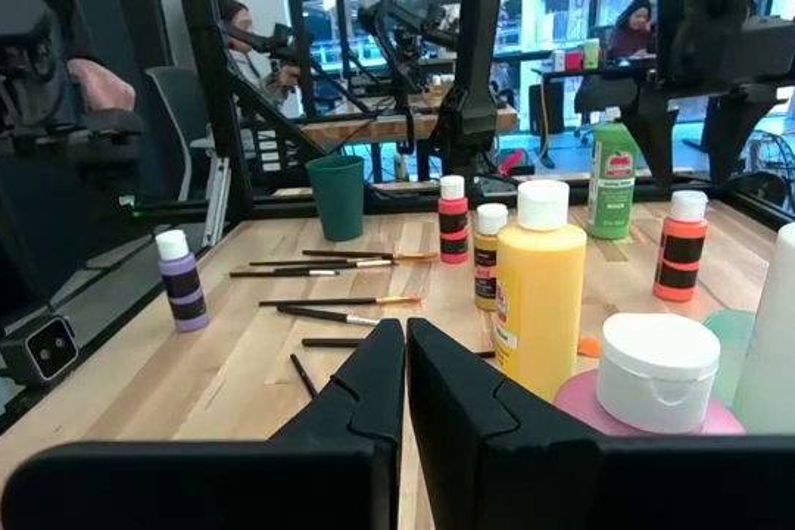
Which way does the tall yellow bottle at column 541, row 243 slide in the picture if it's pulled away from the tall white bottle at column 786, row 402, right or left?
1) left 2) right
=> 1) left
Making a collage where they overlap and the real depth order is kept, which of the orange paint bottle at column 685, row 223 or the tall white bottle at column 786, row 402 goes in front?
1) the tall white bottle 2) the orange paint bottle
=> 1) the tall white bottle
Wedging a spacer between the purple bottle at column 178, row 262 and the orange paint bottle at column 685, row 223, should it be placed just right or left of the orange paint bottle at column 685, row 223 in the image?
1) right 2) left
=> 2) left
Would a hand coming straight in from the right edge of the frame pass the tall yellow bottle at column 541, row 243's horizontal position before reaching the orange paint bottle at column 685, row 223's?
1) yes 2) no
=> 2) no
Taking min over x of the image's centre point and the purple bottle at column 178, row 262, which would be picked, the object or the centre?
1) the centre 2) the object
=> 2) the object
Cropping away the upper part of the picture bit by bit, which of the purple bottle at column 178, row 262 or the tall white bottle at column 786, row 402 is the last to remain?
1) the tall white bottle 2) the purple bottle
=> 1) the tall white bottle
